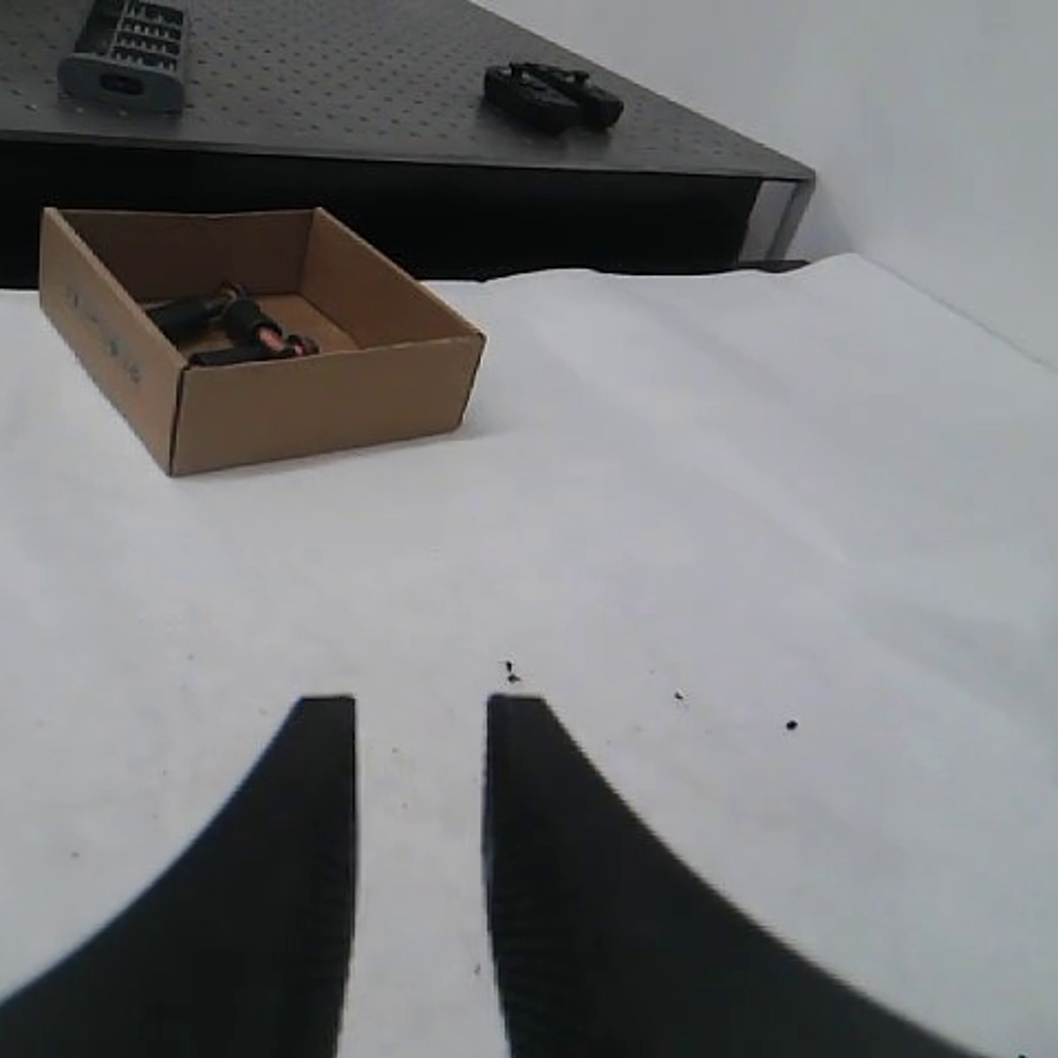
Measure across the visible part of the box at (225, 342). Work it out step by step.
True size ≈ 18.7 cm
Opposite edges: (64, 341), (485, 344)
Size in the image = √((485 - 64)² + (344 - 341)²) = 421 px
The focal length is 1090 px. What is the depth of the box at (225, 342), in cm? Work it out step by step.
Distance from the camera = focal length × true size / size in the image = 1090 × 18.7 / 421 = 48.4 cm
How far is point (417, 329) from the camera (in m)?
0.519
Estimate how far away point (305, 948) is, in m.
0.077
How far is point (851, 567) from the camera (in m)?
0.481
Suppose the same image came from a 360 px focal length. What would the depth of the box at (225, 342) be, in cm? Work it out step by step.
Distance from the camera = focal length × true size / size in the image = 360 × 18.7 / 421 = 16.0 cm
